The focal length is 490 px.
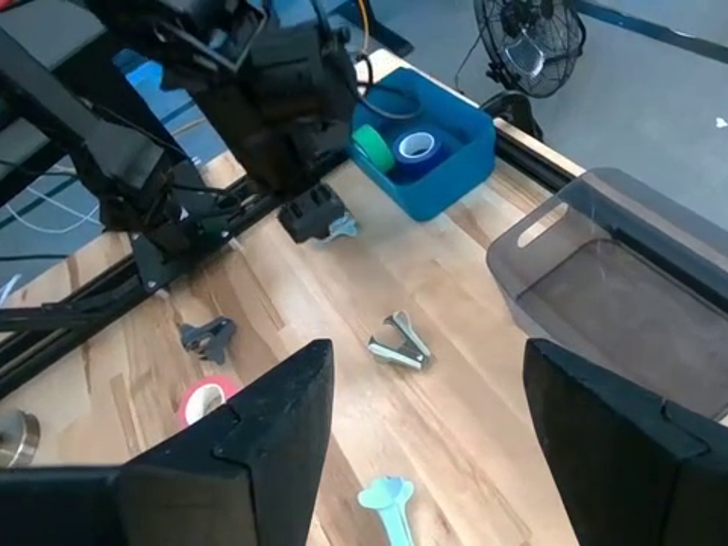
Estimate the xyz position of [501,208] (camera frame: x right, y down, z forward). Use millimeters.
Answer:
(147, -69, 520)

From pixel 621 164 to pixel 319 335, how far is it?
1426 mm

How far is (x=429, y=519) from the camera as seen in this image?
37.2cm

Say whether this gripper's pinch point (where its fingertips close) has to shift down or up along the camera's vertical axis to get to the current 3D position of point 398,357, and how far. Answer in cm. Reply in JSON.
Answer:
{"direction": "down", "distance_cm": 5.7}

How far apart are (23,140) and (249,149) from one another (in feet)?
2.36

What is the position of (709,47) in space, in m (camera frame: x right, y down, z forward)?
(1.252, -0.818, 1.716)

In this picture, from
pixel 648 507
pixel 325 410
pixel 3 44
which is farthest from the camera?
pixel 3 44

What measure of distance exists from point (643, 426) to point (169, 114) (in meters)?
3.10

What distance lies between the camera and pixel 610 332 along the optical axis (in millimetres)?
403

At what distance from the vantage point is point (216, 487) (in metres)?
0.05

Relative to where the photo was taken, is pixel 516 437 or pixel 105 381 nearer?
pixel 516 437

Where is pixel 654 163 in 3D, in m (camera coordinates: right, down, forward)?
(0.921, -0.349, 1.512)

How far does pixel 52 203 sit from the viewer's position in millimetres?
2699

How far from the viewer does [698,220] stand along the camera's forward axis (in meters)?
0.36

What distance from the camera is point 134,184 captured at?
513mm

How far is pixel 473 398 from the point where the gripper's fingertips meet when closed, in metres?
0.33

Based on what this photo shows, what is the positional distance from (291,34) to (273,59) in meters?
0.02

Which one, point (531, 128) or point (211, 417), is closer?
point (211, 417)

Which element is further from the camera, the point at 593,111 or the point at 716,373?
the point at 593,111

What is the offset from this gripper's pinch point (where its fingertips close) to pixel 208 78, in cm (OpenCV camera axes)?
(-12.9, -16.1, 25.7)

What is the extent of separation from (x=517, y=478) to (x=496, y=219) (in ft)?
0.85

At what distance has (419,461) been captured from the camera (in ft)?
1.31

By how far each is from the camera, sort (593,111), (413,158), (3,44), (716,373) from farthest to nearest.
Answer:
(593,111) → (413,158) → (3,44) → (716,373)

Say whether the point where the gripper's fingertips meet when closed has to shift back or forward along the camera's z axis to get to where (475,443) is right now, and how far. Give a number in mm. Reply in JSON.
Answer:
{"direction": "forward", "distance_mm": 284}

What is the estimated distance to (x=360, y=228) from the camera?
578mm

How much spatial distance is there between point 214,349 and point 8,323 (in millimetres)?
245

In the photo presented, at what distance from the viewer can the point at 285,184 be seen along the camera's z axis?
1.526 ft
